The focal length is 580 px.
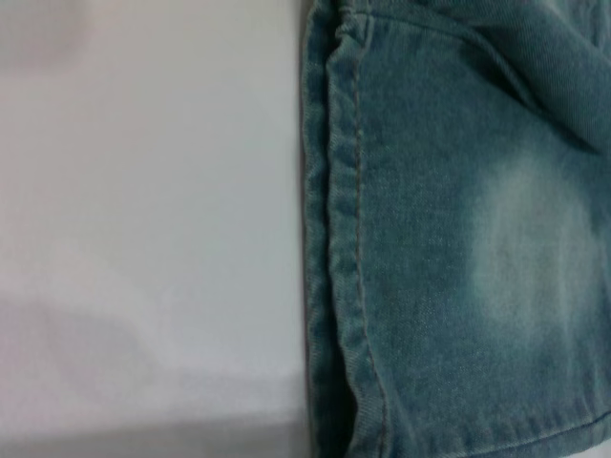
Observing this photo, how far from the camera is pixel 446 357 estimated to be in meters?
0.241

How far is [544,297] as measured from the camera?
0.314 meters

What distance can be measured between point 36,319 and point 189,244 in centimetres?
4.5

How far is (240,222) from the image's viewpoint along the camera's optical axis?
179 millimetres

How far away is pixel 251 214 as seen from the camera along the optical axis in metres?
0.182

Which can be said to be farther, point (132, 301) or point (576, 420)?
point (576, 420)

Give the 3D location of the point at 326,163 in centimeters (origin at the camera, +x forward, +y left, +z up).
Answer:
(20.4, -1.0, 2.4)

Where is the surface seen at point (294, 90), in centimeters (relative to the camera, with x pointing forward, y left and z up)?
(20.1, 0.2, 4.9)

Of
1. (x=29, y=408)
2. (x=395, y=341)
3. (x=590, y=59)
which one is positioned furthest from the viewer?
(x=590, y=59)

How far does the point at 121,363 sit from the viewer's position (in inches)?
5.84

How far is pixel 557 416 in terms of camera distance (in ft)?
1.005

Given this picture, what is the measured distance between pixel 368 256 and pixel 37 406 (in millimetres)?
119

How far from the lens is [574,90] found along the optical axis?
0.294 m

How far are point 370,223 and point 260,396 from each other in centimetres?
7.5

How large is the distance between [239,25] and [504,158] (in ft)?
0.535

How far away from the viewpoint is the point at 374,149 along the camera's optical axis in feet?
0.721

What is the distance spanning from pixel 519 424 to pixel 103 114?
23.4 cm

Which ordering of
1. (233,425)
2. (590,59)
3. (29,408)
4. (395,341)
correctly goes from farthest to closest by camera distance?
(590,59), (395,341), (233,425), (29,408)

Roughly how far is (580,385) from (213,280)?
259 mm

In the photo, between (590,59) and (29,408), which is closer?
(29,408)

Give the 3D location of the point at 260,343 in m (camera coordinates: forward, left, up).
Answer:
(0.180, 0.012, -0.035)

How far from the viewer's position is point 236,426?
0.171 m
